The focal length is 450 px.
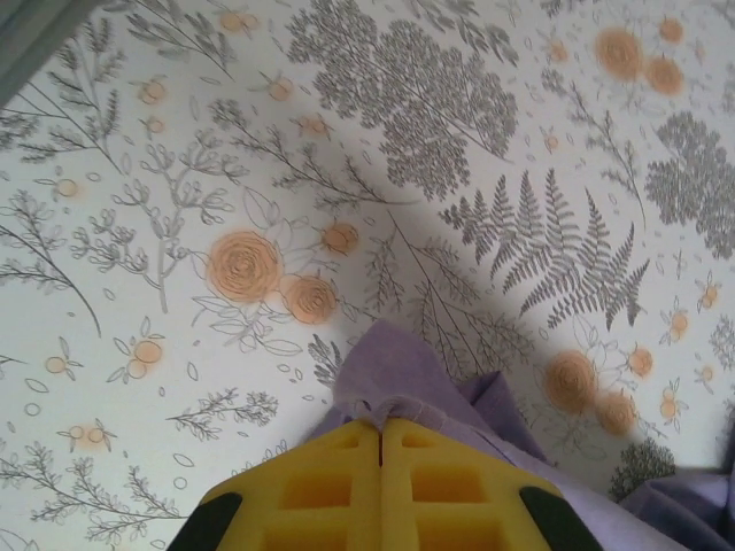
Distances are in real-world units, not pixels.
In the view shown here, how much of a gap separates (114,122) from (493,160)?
8.76 inches

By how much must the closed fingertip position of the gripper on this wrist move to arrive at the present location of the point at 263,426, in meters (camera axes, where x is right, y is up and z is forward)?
(-0.060, -0.047, 0.147)

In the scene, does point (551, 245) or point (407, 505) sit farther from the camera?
point (551, 245)

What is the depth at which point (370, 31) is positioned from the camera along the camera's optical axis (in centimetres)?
27.7

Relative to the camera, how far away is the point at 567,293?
0.964 feet

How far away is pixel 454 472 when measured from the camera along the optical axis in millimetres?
71

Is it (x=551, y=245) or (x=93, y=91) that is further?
(x=551, y=245)

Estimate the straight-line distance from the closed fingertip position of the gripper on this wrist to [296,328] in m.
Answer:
0.162

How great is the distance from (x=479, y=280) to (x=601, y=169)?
12.4cm

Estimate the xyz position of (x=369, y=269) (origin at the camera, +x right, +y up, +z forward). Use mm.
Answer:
(-1, 4, 263)

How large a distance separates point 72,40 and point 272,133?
11.3cm

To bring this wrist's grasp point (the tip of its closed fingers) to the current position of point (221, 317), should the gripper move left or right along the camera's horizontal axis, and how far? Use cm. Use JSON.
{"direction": "left", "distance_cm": 8.3}

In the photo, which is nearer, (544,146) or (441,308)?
(441,308)

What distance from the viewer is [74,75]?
23.3 cm

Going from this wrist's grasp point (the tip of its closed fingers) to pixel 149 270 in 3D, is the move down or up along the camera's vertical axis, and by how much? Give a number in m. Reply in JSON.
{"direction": "up", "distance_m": 0.037}

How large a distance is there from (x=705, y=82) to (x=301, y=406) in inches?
15.00

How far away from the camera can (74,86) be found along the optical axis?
0.233 m

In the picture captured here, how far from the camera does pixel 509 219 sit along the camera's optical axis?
0.946ft

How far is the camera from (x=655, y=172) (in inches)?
12.62

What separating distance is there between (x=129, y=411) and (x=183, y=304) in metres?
0.060

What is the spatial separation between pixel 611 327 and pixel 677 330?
2.18 inches

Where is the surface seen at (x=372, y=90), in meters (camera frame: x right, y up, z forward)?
(0.001, 0.114, 0.273)

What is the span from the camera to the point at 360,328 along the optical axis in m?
0.259

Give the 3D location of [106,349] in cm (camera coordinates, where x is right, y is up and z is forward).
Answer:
(-13.5, -3.7, 22.6)

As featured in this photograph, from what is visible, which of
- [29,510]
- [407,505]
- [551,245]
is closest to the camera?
[407,505]

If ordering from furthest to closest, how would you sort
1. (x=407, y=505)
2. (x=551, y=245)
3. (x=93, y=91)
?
(x=551, y=245)
(x=93, y=91)
(x=407, y=505)

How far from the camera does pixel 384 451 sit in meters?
0.076
